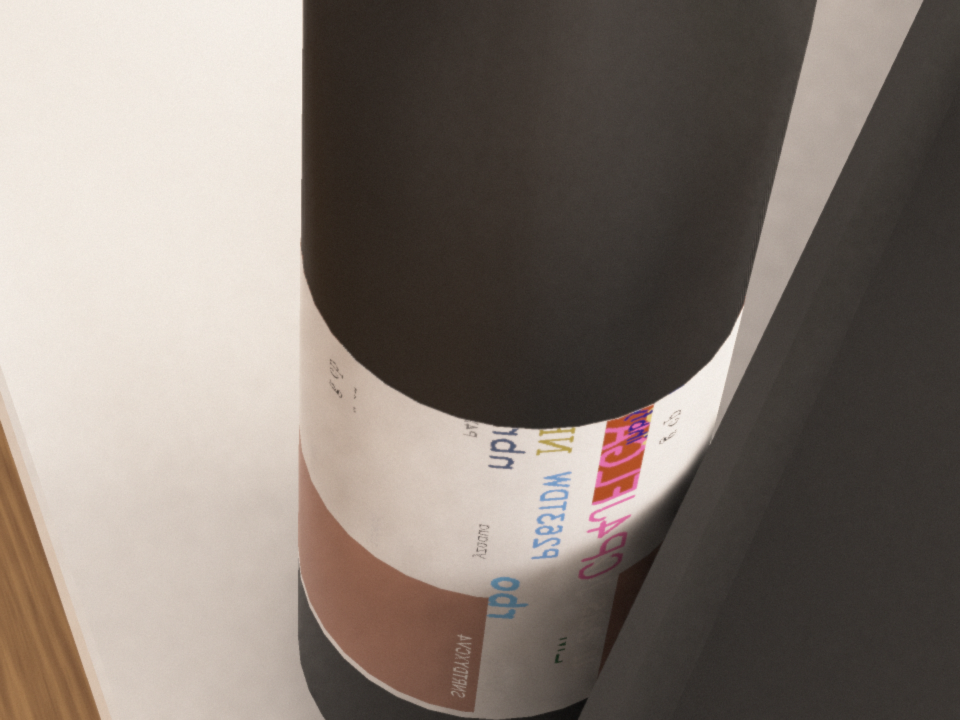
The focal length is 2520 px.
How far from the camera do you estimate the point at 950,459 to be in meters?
0.653

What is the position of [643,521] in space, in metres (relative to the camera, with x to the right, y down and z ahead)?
(0.033, 0.033, 0.510)

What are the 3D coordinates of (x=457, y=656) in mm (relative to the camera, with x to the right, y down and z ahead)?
(-5, 63, 538)

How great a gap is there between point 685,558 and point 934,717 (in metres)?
0.143

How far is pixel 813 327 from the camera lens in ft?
1.847

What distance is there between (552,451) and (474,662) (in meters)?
0.083

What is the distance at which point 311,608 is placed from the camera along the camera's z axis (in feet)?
1.877

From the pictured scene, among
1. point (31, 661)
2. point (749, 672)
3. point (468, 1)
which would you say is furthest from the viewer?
point (31, 661)

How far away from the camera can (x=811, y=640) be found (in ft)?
2.031

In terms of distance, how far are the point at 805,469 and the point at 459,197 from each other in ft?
0.833

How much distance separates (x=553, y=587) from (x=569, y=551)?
1.3cm

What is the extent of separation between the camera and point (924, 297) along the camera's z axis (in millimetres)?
684

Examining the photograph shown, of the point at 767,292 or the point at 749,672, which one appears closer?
the point at 749,672

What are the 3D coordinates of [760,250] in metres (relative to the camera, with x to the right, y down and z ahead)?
(0.077, -0.030, 0.694)

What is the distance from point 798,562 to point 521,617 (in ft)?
0.427

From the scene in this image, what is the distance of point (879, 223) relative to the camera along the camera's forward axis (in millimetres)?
636

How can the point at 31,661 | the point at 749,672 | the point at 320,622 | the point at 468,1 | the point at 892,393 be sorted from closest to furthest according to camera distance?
the point at 468,1
the point at 320,622
the point at 749,672
the point at 892,393
the point at 31,661

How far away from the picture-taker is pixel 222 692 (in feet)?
1.982

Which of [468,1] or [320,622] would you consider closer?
[468,1]

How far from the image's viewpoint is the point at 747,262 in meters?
0.464

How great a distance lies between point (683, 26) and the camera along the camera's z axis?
1.308 ft

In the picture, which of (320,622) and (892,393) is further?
(892,393)

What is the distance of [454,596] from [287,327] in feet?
0.548
